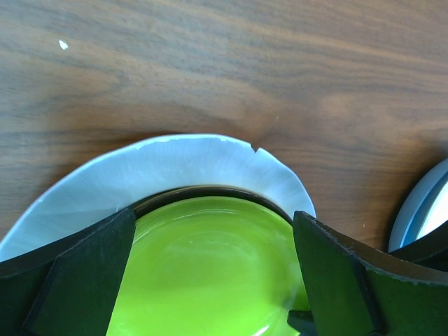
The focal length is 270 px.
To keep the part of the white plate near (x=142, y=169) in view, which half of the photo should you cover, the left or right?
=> right
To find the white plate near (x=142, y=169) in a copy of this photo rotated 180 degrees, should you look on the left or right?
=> right
